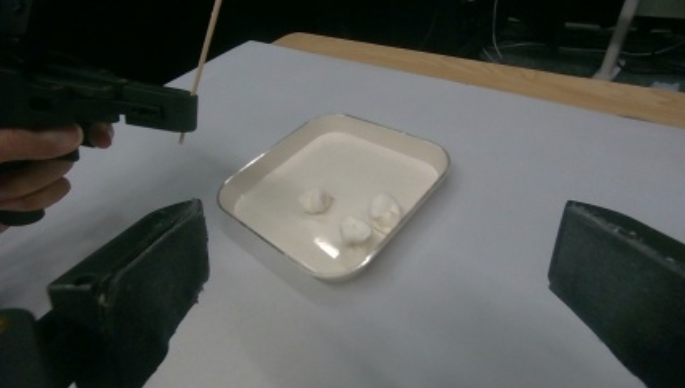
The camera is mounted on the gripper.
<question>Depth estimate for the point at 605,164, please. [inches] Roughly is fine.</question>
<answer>10 in.</answer>
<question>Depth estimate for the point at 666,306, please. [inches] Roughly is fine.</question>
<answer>2 in.</answer>
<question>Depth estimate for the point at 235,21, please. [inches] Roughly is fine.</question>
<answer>40 in.</answer>
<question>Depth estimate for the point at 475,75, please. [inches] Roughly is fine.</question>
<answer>17 in.</answer>
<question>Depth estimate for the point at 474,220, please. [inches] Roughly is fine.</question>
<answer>10 in.</answer>
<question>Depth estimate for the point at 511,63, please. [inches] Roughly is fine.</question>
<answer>64 in.</answer>
